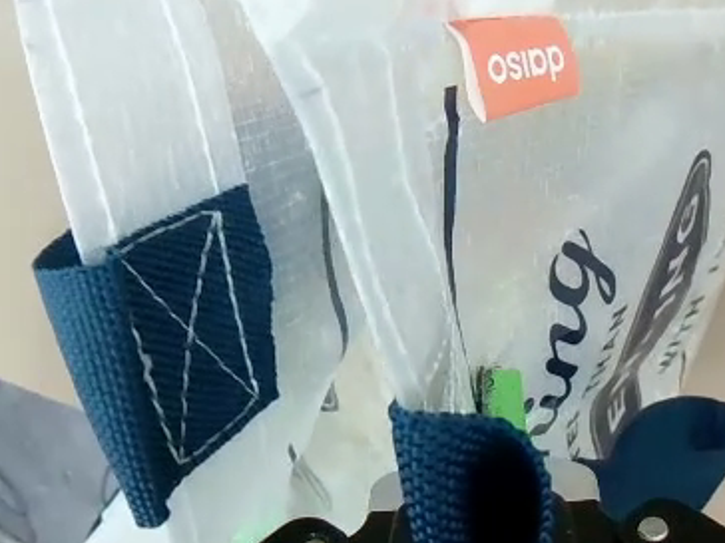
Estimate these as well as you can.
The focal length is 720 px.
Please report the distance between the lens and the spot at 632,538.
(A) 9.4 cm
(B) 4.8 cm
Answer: A
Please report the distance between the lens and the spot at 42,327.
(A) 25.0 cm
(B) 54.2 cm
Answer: B
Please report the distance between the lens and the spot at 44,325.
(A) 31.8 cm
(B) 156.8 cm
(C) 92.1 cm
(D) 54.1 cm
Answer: D
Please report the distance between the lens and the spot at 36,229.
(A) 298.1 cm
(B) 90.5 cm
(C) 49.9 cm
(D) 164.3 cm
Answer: C
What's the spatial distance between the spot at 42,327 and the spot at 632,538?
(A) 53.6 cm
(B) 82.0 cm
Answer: A
